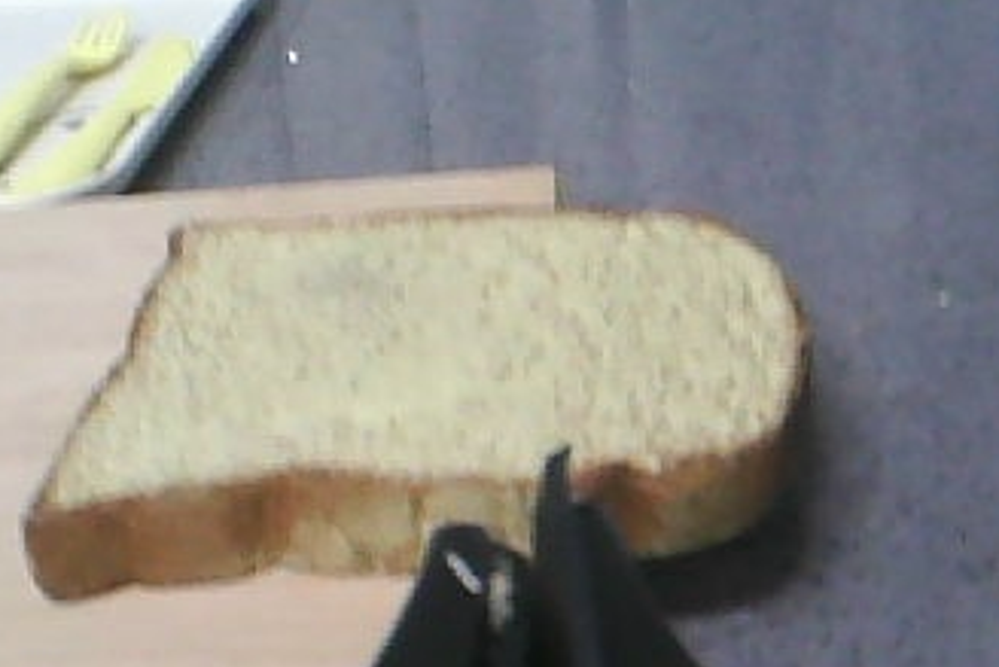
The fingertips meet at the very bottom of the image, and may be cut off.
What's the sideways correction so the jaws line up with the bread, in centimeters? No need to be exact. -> left: 3 centimeters
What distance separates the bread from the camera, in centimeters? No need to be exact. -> 29 centimeters
